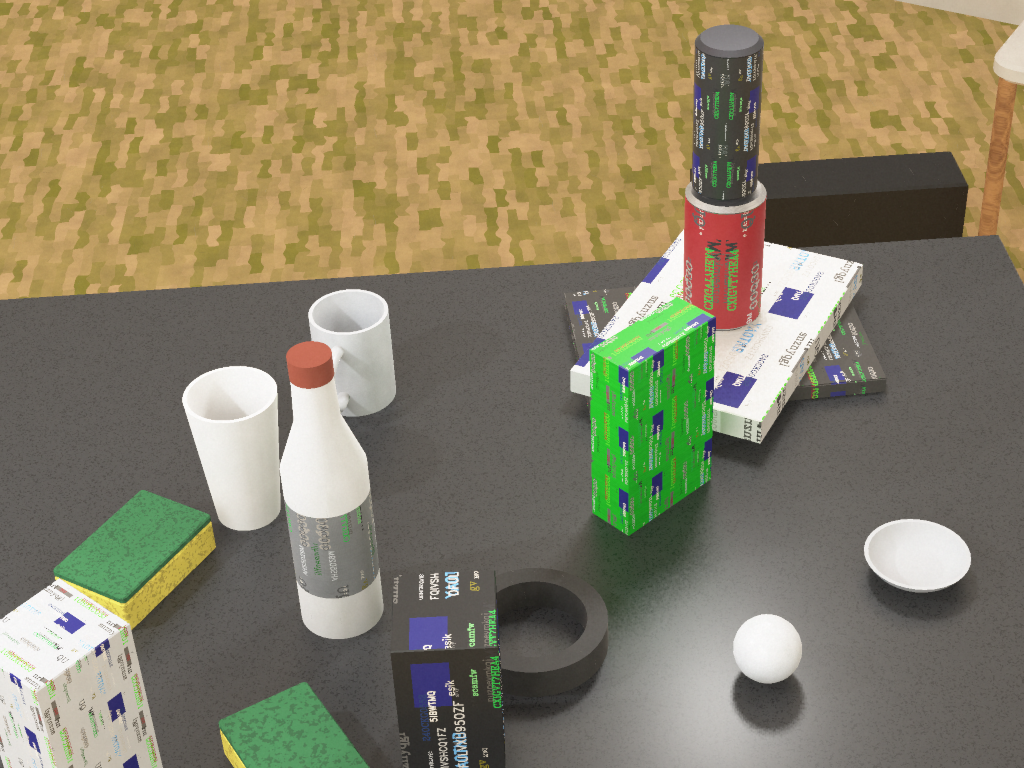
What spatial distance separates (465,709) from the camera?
1149 mm

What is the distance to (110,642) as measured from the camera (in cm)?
101.8

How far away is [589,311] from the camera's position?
5.256ft

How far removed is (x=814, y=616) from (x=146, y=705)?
495mm

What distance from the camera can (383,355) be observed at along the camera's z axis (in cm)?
149.6

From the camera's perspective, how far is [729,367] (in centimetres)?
148.9

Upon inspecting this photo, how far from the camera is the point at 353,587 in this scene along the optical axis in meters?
1.281

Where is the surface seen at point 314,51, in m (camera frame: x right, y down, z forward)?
(-0.419, -0.706, 3.858)

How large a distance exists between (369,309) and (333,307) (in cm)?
3.0

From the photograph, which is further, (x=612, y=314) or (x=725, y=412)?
(x=612, y=314)

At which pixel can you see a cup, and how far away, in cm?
[237,443], 134.4 cm

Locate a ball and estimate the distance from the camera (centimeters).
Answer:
[767,648], 122.6 centimeters

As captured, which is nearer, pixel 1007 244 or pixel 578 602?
pixel 578 602

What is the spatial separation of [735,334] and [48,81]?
261.5cm

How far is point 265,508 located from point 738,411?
37.9cm

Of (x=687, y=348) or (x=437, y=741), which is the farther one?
(x=687, y=348)

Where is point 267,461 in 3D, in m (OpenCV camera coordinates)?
(-0.185, 0.059, 1.372)

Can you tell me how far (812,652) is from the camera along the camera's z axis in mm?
1277

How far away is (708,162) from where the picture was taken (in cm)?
144.2
